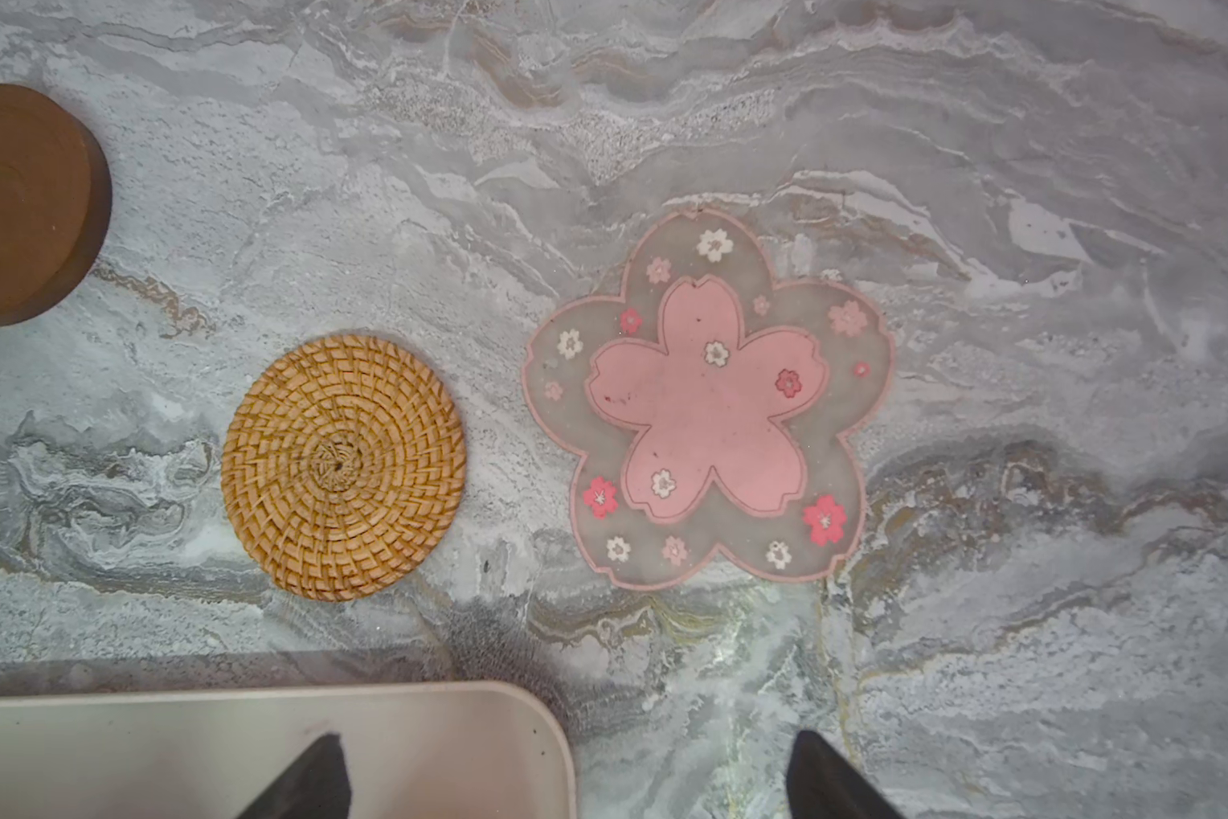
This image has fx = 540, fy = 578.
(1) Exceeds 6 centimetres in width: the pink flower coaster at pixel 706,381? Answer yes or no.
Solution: Yes.
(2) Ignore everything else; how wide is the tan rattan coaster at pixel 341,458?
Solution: 10.7 centimetres.
